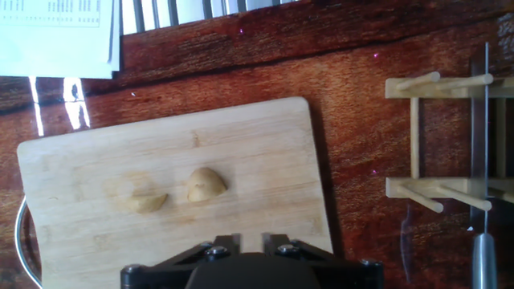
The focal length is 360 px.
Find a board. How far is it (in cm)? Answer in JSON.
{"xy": [249, 140], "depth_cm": 40.4}
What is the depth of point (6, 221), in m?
0.431
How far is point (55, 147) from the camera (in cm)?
41.1
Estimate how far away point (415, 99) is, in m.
0.403
